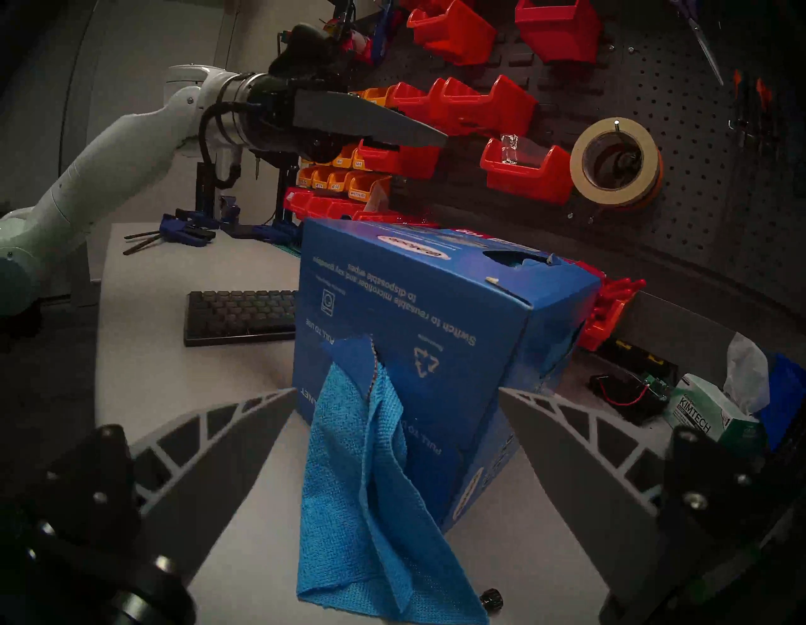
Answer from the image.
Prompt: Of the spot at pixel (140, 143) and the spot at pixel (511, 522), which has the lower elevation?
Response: the spot at pixel (511, 522)

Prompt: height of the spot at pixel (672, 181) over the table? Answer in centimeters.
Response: 33.0 cm

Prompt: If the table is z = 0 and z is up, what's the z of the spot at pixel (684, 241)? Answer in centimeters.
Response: 24.9 cm

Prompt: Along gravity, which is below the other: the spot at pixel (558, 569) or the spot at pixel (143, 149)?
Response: the spot at pixel (558, 569)

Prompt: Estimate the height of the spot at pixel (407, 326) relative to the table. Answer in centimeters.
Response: 14.2 cm

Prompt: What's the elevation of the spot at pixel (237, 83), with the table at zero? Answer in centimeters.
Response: 28.8 cm

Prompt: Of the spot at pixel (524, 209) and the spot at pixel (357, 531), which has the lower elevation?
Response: the spot at pixel (357, 531)

